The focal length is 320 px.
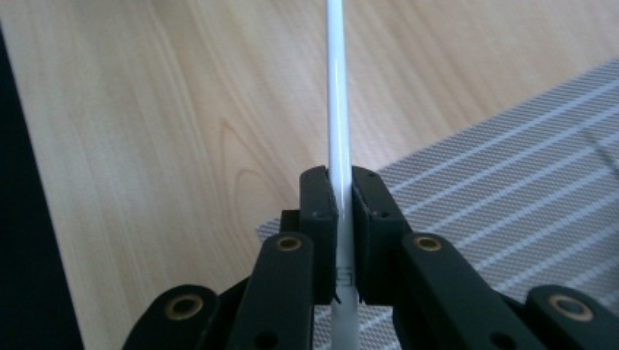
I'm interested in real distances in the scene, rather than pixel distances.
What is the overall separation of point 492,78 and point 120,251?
0.220m

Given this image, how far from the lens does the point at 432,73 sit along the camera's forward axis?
179 mm

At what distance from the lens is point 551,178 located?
162 millimetres

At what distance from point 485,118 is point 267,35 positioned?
0.132m

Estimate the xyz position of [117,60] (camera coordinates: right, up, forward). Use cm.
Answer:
(-11.3, 6.8, 18.6)

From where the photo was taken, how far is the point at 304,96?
177 millimetres

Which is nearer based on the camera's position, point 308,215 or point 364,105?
point 308,215

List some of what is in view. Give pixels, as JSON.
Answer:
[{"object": "chopstick", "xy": [336, 94]}]

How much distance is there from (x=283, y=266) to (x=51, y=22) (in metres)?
0.229

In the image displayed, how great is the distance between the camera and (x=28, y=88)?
0.183m

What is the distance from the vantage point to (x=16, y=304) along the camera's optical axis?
0.523 feet

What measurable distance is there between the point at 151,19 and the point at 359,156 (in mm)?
153

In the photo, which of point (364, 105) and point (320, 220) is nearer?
point (320, 220)

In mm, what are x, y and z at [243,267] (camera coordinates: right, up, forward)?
(-32, -45, 155)

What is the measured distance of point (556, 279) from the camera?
0.150 m

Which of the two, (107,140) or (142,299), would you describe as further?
(107,140)

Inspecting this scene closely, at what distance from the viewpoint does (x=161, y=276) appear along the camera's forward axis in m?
0.155

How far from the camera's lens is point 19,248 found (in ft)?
0.540
